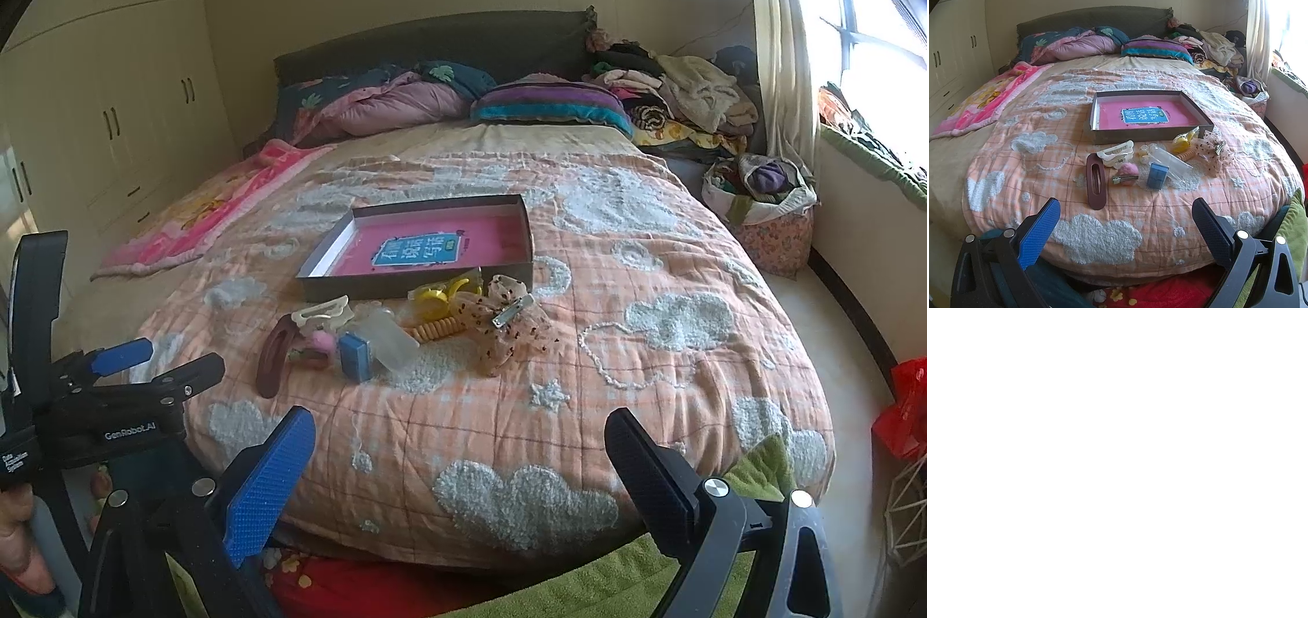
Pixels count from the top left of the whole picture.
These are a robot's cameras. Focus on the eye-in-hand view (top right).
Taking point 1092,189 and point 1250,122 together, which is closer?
point 1092,189

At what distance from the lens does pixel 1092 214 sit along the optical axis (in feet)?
0.826

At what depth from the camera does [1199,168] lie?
310 mm

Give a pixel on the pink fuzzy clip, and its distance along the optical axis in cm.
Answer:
(1125,173), 27.4 cm

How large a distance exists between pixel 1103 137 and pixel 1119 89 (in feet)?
1.103

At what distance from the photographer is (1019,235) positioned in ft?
0.215

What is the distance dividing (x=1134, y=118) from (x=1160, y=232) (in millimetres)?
298

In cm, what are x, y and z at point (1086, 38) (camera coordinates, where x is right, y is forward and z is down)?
(-30.2, 114.6, -103.2)

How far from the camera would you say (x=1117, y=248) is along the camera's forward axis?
8.87 inches

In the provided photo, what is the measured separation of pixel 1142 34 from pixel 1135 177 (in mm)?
2103

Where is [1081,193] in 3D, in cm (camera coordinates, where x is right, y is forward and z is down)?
(-6.5, 27.5, 7.1)

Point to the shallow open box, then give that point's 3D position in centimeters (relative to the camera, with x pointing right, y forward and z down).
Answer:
[1099, 112], at (-5.7, 46.7, -12.3)

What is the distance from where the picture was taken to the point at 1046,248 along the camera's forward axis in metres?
0.225

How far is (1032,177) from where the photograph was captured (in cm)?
30.2

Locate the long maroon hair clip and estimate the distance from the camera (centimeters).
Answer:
[1096,180], 28.1 centimeters

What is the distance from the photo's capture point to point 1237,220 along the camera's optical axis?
0.229 metres

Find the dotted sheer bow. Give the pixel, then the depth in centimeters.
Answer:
(1214, 152), 29.3 centimeters

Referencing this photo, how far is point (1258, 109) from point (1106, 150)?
1668mm

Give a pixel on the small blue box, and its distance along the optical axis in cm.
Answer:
(1157,175), 26.7 cm

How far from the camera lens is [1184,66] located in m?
0.962

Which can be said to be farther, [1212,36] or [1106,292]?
[1212,36]

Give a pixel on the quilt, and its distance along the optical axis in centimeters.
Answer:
(1151, 212), 25.0 centimeters

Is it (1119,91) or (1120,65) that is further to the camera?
(1120,65)
